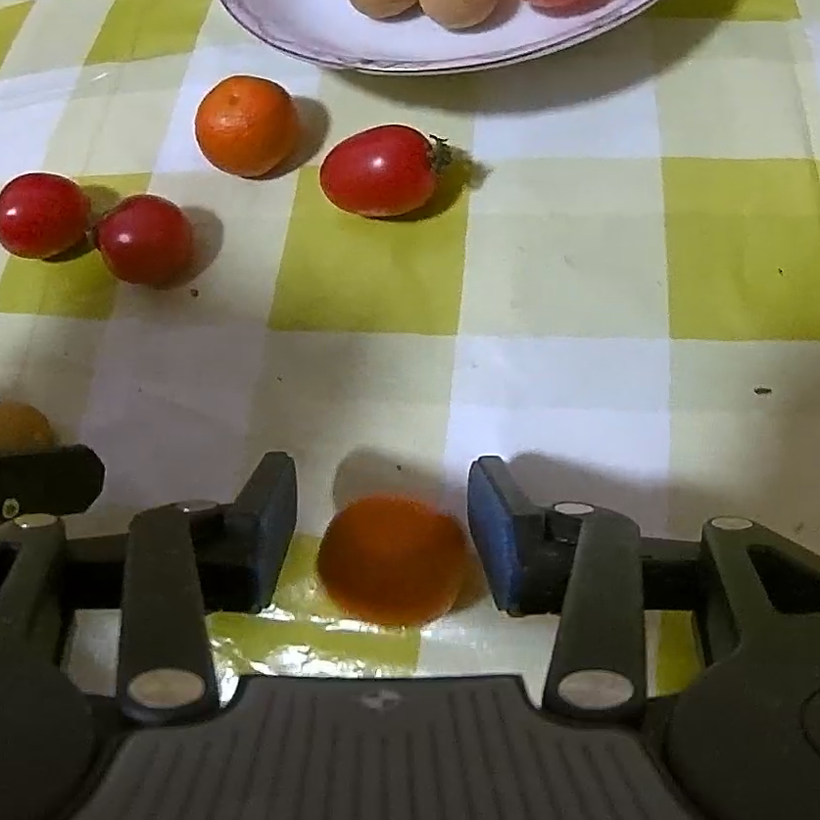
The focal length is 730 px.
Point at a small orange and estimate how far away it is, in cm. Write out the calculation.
Location: (245, 120)
Edge pixels: (246, 75), (246, 176)
Size in the image = 176 - 75 = 101 px
Physical size ≈ 3.2 cm
Depth = focal length × physical size / size in the image = 730 × 3.2 / 101 = 23.1 cm
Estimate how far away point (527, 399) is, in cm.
18.2
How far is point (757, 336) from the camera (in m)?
0.172
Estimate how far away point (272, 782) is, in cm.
4.6
